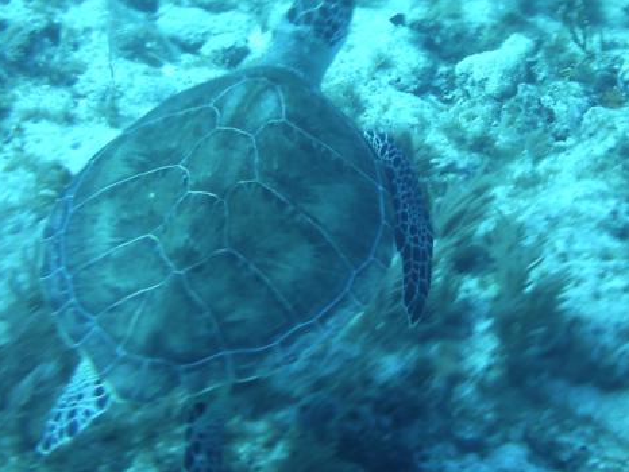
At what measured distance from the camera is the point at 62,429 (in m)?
2.50

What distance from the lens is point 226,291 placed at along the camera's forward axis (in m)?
2.49

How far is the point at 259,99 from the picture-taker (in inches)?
118

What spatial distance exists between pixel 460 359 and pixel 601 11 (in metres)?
3.33

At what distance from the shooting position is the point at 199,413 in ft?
8.83

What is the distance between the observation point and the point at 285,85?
3141mm

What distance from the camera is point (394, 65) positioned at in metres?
4.49

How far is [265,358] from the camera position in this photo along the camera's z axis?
2488 mm

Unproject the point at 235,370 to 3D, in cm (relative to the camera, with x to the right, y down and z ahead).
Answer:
(-31, 55, 245)

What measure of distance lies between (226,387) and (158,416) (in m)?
0.50

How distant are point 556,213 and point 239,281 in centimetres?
203

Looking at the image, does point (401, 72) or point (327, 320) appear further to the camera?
point (401, 72)

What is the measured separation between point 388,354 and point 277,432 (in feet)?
2.17

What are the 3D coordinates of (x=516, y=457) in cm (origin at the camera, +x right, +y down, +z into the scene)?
(94, 103, 265)

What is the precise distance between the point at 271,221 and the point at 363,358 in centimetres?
88

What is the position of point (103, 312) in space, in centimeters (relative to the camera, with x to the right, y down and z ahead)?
(-88, 32, 258)

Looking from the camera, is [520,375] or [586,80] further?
[586,80]

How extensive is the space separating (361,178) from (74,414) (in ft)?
5.50

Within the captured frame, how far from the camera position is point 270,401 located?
296cm

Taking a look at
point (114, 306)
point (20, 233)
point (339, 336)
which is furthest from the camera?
point (20, 233)

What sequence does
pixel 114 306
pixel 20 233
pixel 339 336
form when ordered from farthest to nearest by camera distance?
1. pixel 20 233
2. pixel 339 336
3. pixel 114 306

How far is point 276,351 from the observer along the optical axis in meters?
2.51
